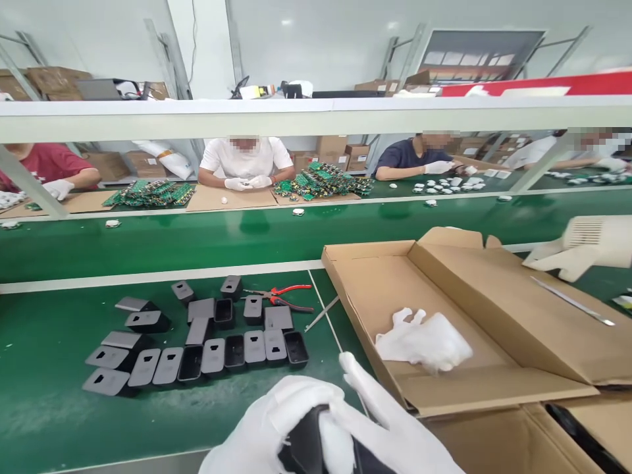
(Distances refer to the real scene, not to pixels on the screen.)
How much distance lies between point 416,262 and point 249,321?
1.515 ft

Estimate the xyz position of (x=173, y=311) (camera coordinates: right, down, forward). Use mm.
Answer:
(-303, 213, 395)

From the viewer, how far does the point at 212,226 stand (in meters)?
1.06

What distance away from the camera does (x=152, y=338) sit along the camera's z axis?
0.34 meters

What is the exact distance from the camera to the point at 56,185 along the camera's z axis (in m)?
0.68

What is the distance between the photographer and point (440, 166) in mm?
1259

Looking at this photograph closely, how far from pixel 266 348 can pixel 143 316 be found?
0.24 meters

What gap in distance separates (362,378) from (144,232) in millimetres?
1066

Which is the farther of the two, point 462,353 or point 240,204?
point 240,204

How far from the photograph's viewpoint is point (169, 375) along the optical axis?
262 mm

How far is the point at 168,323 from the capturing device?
0.36 m

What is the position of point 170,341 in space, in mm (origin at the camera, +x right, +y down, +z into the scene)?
(-270, 262, 345)

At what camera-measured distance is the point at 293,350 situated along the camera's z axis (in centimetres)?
37.6

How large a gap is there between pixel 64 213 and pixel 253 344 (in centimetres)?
99.3

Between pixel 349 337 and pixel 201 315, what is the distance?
0.29m

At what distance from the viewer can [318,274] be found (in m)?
0.55

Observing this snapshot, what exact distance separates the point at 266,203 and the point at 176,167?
2.62 m

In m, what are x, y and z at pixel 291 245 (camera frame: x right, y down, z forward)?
(-0.175, 0.078, 1.471)

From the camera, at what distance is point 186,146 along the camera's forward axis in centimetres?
251.7
